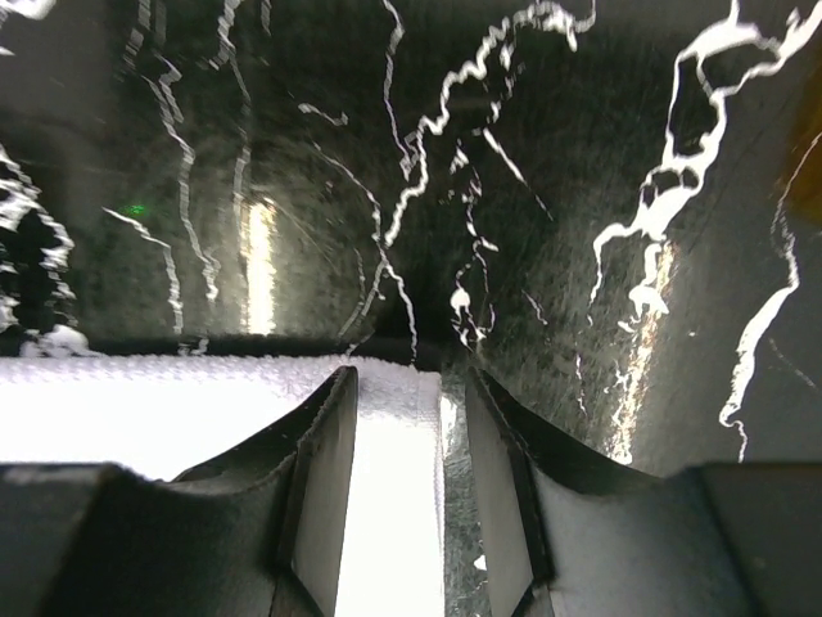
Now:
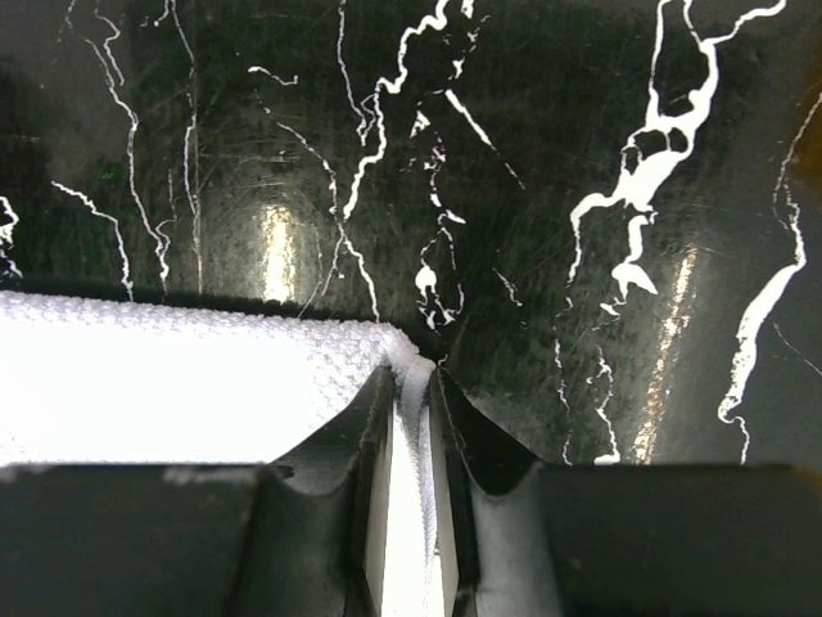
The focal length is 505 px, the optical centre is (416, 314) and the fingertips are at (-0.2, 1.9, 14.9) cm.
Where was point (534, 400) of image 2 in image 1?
[556, 408]
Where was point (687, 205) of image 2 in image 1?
[697, 234]
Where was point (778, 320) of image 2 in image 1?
[774, 336]
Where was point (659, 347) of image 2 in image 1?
[669, 361]
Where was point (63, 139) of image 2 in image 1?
[120, 169]
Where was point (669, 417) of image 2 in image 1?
[677, 422]
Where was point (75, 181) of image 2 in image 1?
[129, 209]
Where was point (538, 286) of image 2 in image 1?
[563, 306]
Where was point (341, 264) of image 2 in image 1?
[382, 286]
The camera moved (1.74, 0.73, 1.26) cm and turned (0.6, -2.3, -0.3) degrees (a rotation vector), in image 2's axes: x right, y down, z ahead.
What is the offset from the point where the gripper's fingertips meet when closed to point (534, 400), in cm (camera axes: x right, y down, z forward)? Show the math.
Same point in image 1: (556, 408)
Lens distortion: small
Without the rotation = (556, 408) rotated by (-0.6, 2.3, 0.3) degrees = (578, 415)
Disparity in x = 578 − 534 = 44 px
Pixels from centre = 578 − 416 = 162 px
Depth = (focal length × move right − pixels from centre × move ahead) / disparity = (505 × 1.74 − 162 × 1.26) / 44 = (878.7 − 204.12) / 44 = 674.58 / 44 = 15.3 cm
Right of the camera = (x − centre x) × depth / focal length = (534 − 416) × 15.3 / 505 = 3.6 cm
Down from the camera = (y − centre y) × depth / focal length = (400 − 314) × 15.3 / 505 = 2.6 cm
Offset = (right, down, depth) − fingertips = (3.6, 2.6, 15.3) − (-0.2, 1.9, 14.9) = (3.8, 0.7, 0.4) cm
Between the fingers? maybe
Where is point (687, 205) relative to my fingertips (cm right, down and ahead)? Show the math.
Same point in image 1: (697, 234)
Lens distortion: small
Without the rotation = (697, 234) rotated by (-0.6, 2.3, 0.3) degrees = (724, 239)
Disparity in x = 724 − 687 = 37 px
Pixels from centre = 724 − 416 = 308 px
Depth = (focal length × move right − pixels from centre × move ahead) / disparity = (505 × 1.74 − 308 × 1.26) / 37 = (878.7 − 388.08) / 37 = 490.62 / 37 = 13.3 cm
Right of the camera = (x − centre x) × depth / focal length = (687 − 416) × 13.3 / 505 = 7.1 cm
Down from the camera = (y − centre y) × depth / focal length = (205 − 314) × 13.3 / 505 = -2.9 cm
Offset = (right, down, depth) − fingertips = (7.1, -2.9, 13.3) − (-0.2, 1.9, 14.9) = (7.3, -4.8, -1.6) cm
Between the fingers? no
